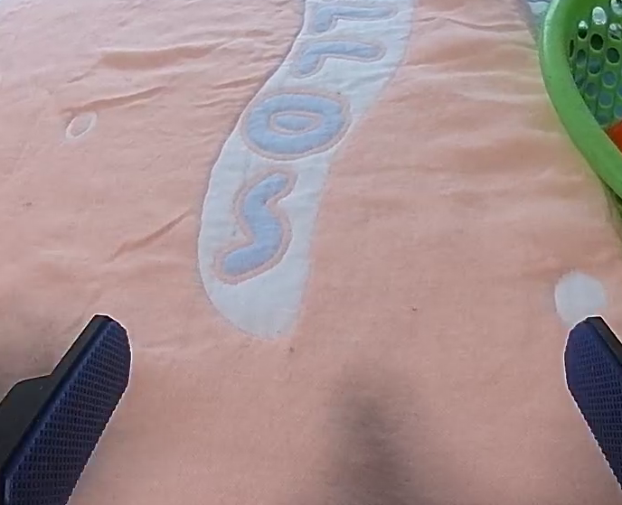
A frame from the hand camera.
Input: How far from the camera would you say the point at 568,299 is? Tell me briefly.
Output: The point at 568,299 lies at roughly 18.9 cm from the camera.
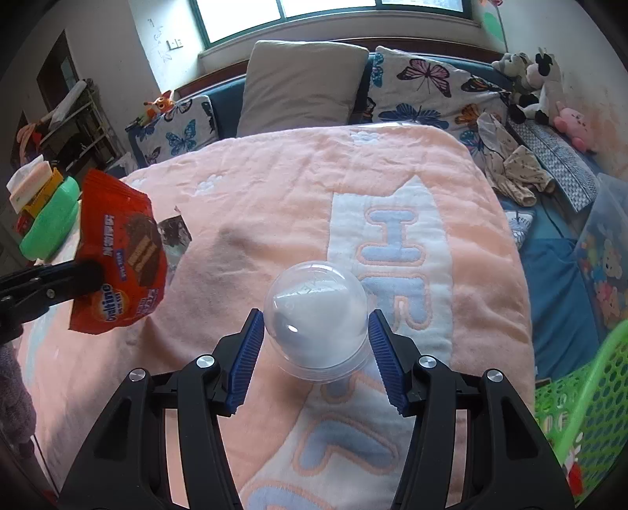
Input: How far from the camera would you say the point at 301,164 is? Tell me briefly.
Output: The point at 301,164 lies at roughly 26.8 cm from the camera.
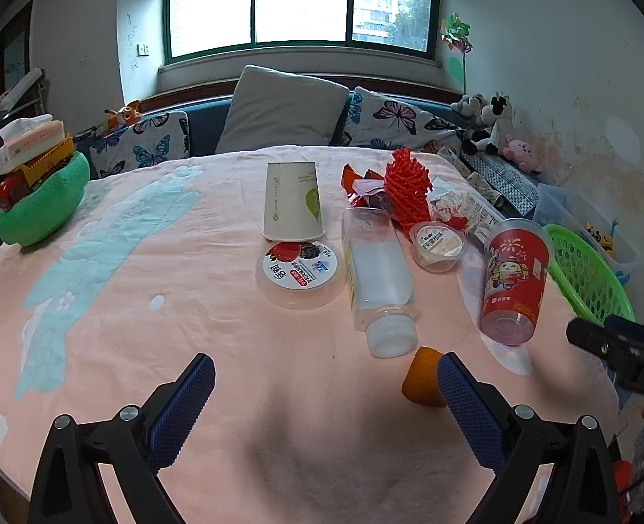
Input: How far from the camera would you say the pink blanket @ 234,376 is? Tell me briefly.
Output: The pink blanket @ 234,376 lies at roughly 19.8 cm from the camera.
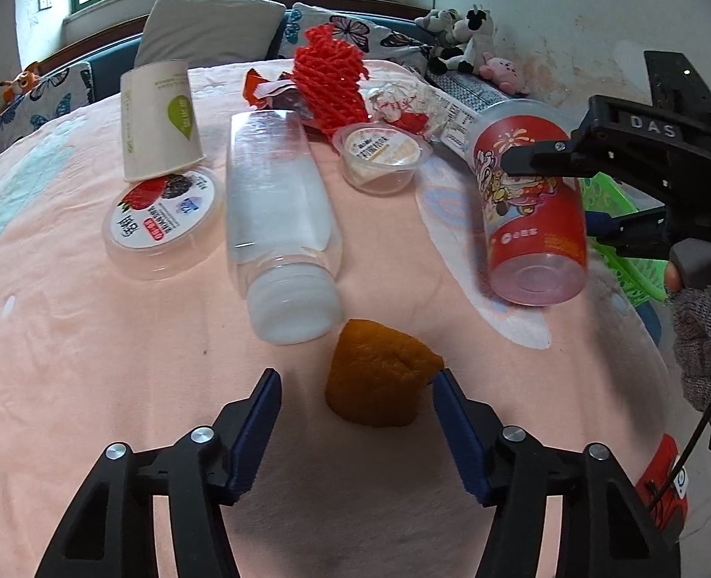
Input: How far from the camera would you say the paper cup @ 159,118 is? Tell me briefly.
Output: The paper cup @ 159,118 lies at roughly 15.4 cm from the camera.
